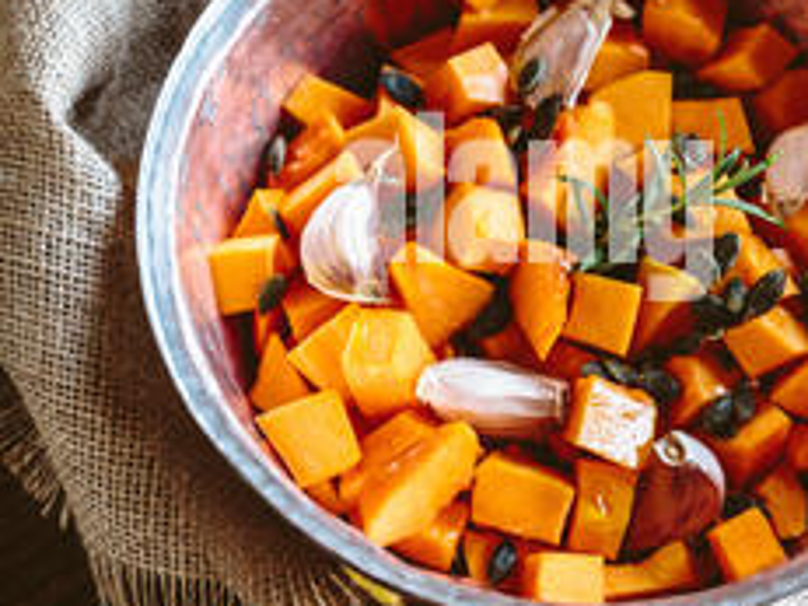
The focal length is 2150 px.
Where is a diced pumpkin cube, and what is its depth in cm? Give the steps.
Position in the image: (417, 485)
Opposite edges: (365, 530), (473, 432)
Span in the image = √((473 − 365)² + (530 − 432)²) = 146 px
Real span ≈ 3.3 cm
Distance = focal length × real span / span in the image = 2150 × 3.3 / 146 = 48.6 cm
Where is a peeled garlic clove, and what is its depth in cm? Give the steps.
Position in the image: (494, 397)
Opposite edges: (417, 387), (564, 408)
Span in the image = √((564 − 417)² + (408 − 387)²) = 148 px
Real span ≈ 3.5 cm
Distance = focal length × real span / span in the image = 2150 × 3.5 / 148 = 50.8 cm
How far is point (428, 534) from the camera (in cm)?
49.3
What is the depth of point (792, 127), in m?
0.540
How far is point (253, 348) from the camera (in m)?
0.522
